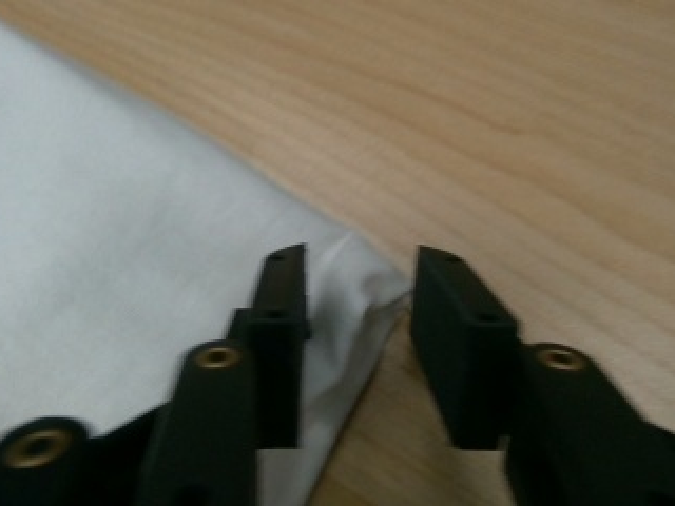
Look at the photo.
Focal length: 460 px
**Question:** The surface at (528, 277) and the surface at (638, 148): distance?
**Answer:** That's roughly 5.9 cm.

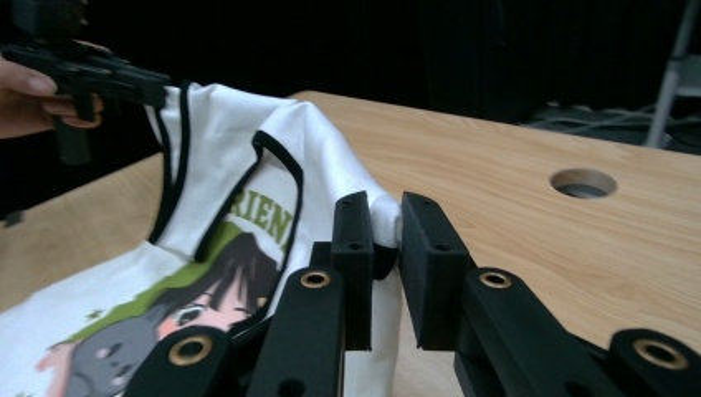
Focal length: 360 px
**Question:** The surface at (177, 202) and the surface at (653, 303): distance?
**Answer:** That's roughly 34.2 cm.

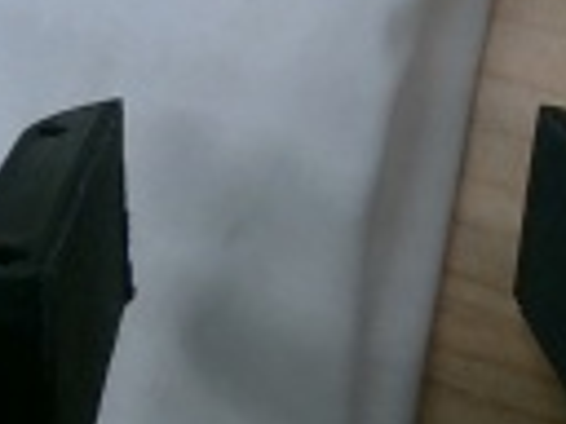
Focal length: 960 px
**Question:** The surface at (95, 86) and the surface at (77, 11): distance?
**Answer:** That's roughly 1.4 cm.

